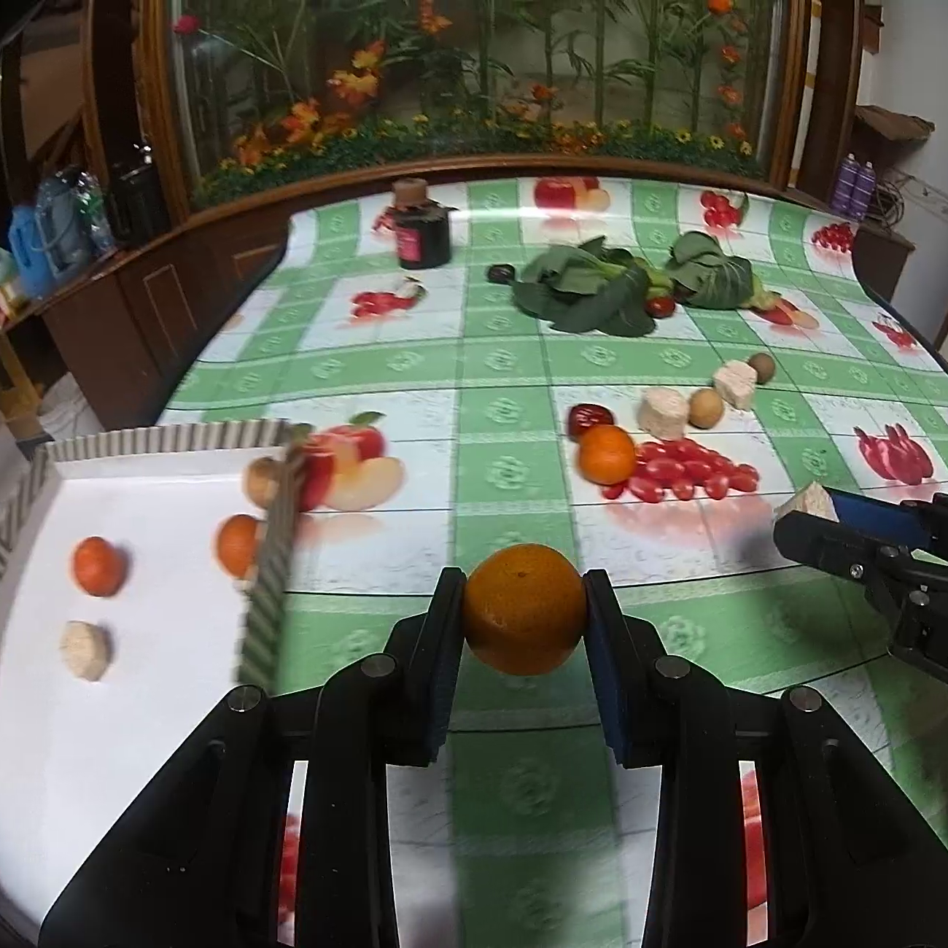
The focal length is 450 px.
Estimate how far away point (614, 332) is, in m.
0.327
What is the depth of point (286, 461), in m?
0.197
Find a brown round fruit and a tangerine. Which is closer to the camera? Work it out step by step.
Brown round fruit: at (525, 610), depth ≈ 10.2 cm
Tangerine: at (606, 456), depth ≈ 21.7 cm
Depths: 10.2 < 21.7
Answer: brown round fruit
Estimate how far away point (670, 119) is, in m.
0.955
